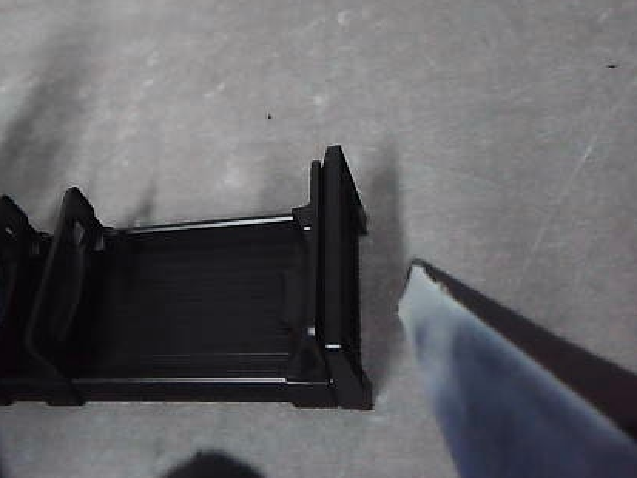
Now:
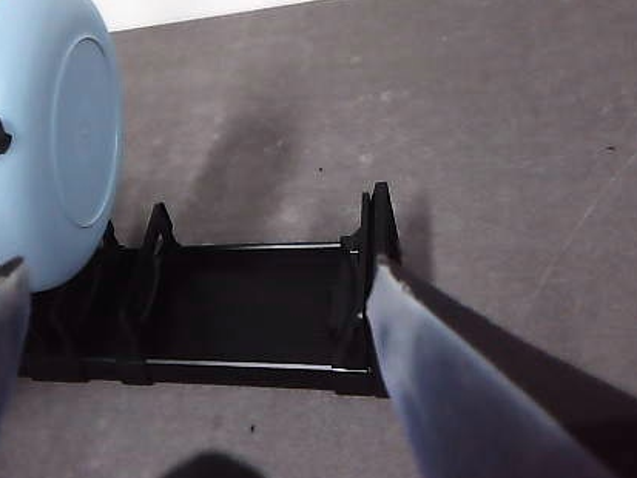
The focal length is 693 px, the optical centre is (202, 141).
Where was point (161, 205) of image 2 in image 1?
[73, 189]
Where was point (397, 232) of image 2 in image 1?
[358, 195]
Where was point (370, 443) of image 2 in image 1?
[337, 468]
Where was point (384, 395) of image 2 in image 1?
[351, 406]
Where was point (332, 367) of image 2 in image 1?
[285, 380]
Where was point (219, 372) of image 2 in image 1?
[157, 388]
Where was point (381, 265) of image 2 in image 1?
on the gripper
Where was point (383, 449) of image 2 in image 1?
[351, 475]
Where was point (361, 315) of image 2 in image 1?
[312, 331]
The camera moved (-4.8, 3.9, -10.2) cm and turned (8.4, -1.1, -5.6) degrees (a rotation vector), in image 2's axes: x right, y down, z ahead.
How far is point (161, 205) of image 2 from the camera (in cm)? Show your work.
Same point in image 1: (73, 189)
Lens distortion: small
Without the rotation = (73, 189) rotated by (-8.4, 1.1, 5.6) degrees = (75, 280)
Disparity in x = 75 - 161 = -86 px
Pixels from centre = 75 - 202 = -127 px
Depth = (focal length × move right - pixels from centre × move ahead) / disparity = (693 × (-4.8) - (-127) × (-10.2)) / (-86) = (-3326.4 - 1295.4) / (-86) = -4621.8 / (-86) = 53.7 cm
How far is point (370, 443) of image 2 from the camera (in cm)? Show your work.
Same point in image 1: (337, 468)
Lens distortion: small
Without the rotation = (337, 468) rotated by (-8.4, 1.1, 5.6) degrees = (323, 618)
Disparity in y = 618 - 443 = 175 px
Pixels from centre = 618 - 141 = 477 px
Depth = (focal length × move down - pixels from centre × move ahead) / disparity = (693 × 3.9 - 477 × (-10.2)) / 175 = (2702.7 - (-4865.4)) / 175 = 7568.1 / 175 = 43.2 cm
